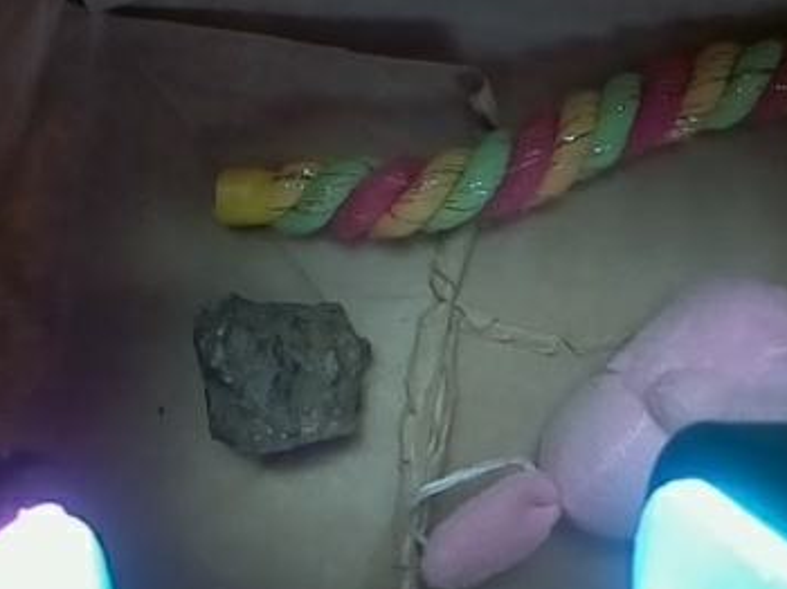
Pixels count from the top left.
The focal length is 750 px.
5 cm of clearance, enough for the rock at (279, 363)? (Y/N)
Y

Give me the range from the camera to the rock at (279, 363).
Roughly 0.146 m from the viewpoint.

